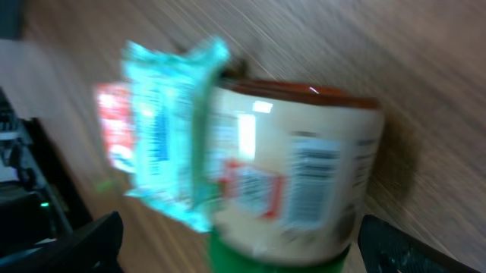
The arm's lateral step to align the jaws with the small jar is 1.9 cm to the right.
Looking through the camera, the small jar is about 8.3 cm away.
